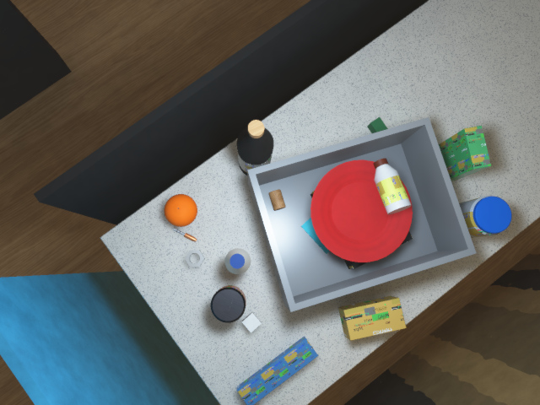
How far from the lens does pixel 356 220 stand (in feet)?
3.58

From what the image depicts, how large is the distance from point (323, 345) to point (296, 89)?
77.6 cm

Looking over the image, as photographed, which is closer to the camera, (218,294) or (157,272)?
(218,294)

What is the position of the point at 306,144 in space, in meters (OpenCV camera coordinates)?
(0.089, -0.140, 1.207)

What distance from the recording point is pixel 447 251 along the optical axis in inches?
43.78

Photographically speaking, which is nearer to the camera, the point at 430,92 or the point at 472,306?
the point at 430,92

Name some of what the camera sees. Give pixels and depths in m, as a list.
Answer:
- bottle (390, 187): 1.034 m
- box (465, 153): 1.058 m

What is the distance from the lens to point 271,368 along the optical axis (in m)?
1.10

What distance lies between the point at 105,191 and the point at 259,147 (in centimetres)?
41.9

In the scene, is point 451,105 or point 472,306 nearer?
point 451,105

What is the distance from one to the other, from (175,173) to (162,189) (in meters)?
0.09

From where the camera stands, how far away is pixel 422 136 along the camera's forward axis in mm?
1078

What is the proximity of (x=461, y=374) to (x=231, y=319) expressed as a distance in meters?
0.92

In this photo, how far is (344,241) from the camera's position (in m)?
1.08

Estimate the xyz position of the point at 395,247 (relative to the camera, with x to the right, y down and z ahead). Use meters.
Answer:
(0.272, 0.098, 1.077)

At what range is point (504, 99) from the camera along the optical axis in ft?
4.08

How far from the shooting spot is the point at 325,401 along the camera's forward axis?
2006 millimetres

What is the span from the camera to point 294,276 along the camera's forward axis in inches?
45.80
